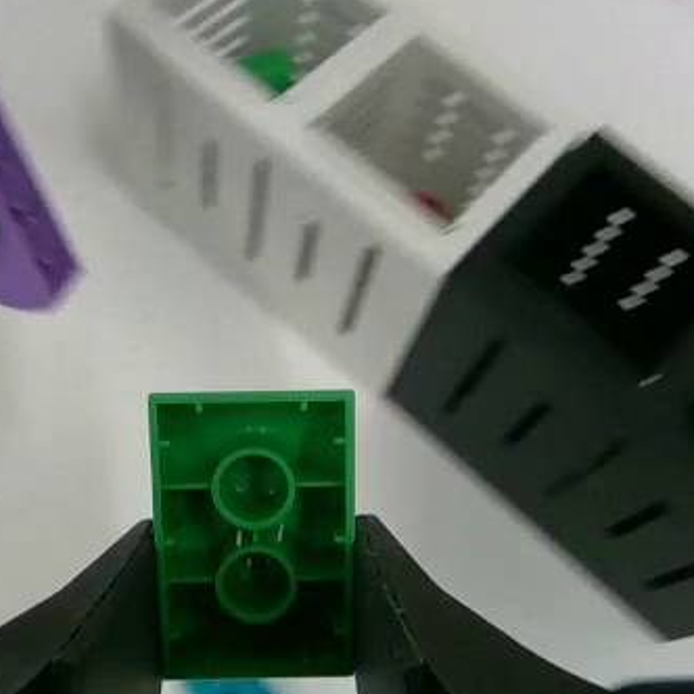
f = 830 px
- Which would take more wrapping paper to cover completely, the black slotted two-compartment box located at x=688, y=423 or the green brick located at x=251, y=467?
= the black slotted two-compartment box
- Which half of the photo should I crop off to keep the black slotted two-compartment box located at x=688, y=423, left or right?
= left
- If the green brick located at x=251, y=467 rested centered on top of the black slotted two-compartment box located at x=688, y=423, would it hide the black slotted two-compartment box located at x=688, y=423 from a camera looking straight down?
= no
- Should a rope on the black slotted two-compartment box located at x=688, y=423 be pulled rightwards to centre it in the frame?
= no
